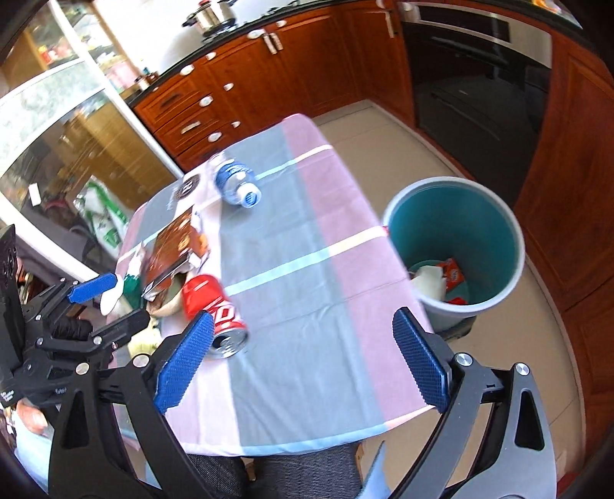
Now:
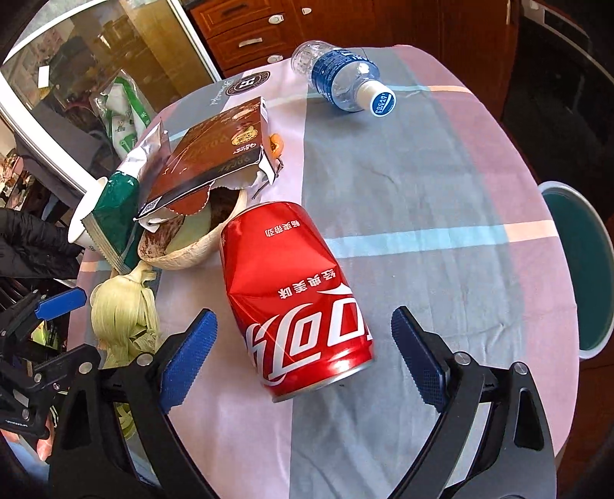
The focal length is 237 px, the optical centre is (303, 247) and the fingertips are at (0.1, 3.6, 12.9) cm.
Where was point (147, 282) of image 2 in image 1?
[155, 325]
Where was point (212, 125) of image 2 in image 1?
[169, 234]
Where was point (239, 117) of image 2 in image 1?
[181, 227]
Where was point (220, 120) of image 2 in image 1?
[173, 229]
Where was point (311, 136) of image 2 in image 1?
[223, 228]
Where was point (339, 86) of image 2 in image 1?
[228, 193]
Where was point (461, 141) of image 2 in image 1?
[309, 198]
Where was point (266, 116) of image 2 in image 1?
[196, 223]
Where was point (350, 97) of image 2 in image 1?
[237, 197]
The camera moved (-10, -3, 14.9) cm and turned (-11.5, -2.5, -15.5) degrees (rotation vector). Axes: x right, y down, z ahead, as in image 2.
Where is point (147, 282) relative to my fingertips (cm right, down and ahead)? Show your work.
Same point in image 1: (155, 325)
Lens distortion: too large to triangulate
Depth ≈ 18.8 cm
Right of the camera ≈ -14.9 cm
Down from the camera ≈ 3.3 cm
From the fingertips = (right, down, depth) - fingertips = (-14.9, 3.3, 18.8) - (0.1, 3.6, 12.9) = (-15.0, -0.3, 5.9) cm
Between the fingers? no
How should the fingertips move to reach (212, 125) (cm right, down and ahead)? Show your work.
Same point in image 1: (169, 234)
Lens distortion: too large to triangulate
Depth ≈ 21.2 cm
Right of the camera ≈ -9.6 cm
Down from the camera ≈ -12.8 cm
From the fingertips = (right, down, depth) - fingertips = (-9.6, -12.8, 21.2) - (0.1, 3.6, 12.9) = (-9.7, -16.4, 8.3) cm
Between the fingers? no
